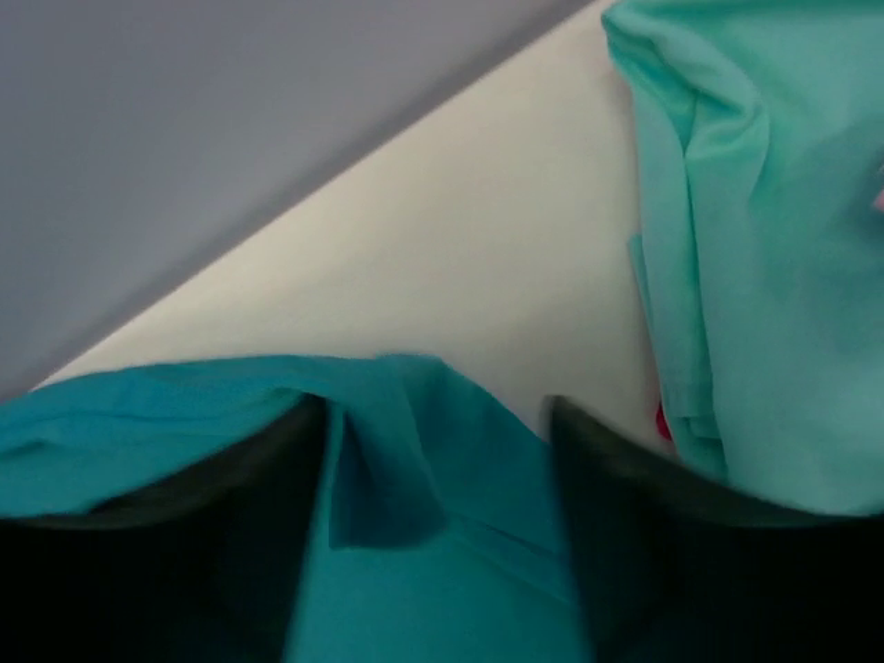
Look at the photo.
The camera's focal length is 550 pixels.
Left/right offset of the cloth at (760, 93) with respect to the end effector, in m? For the fingers to line up with the cloth at (760, 93), the hand should shift 0.111 meters to the right.
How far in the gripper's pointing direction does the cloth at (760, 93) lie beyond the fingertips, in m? Moving straight along its axis, the tool tip reaches the level of the cloth at (760, 93) after 0.096 meters.
